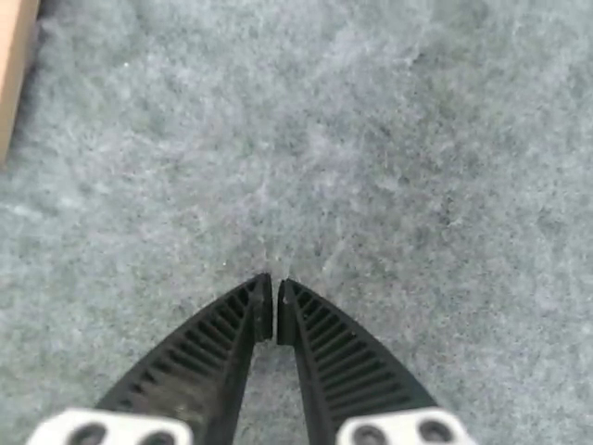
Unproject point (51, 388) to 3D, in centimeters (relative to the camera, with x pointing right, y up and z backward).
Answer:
(-6.8, -4.9, -11.9)

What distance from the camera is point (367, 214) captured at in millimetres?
132

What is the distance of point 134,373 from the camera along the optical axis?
85mm

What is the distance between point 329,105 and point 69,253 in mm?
87

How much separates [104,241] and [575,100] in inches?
6.21

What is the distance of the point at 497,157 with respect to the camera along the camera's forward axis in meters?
0.14

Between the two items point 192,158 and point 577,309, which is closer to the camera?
point 192,158

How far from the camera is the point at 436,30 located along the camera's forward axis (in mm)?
134

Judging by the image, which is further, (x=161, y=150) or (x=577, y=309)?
(x=577, y=309)

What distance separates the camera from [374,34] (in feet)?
0.43

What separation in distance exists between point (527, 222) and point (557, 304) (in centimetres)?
3.0

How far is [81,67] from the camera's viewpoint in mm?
118

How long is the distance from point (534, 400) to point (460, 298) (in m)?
0.04

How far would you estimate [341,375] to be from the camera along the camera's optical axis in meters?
0.09

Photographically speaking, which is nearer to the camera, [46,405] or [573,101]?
[46,405]

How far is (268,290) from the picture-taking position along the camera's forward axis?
4.76 inches

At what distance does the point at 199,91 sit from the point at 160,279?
56 millimetres

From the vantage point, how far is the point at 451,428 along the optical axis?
7.4 centimetres

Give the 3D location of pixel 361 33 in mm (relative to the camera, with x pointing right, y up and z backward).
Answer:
(22, 57, -130)

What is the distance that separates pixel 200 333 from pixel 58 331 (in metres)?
0.05

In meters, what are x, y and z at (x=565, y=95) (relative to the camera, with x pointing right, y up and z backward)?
(0.092, 0.041, -0.141)
